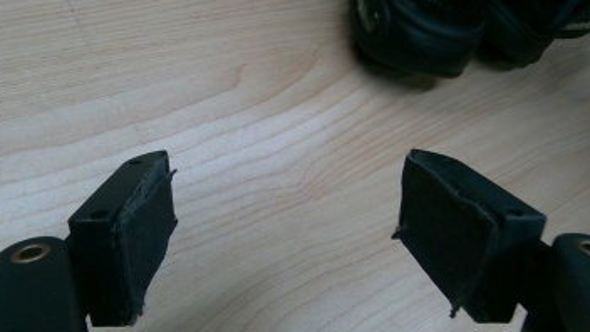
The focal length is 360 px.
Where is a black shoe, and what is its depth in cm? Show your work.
Pixel: (418, 20)
Endpoints: (352, 30), (481, 30)
Size in pixels = 481 - 352 = 129 px
True size ≈ 7.0 cm
Depth = focal length * true size / size in pixels = 360 * 7.0 / 129 = 19.5 cm
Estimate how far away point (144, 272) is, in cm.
8.4
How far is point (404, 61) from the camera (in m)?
0.198
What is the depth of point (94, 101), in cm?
16.6
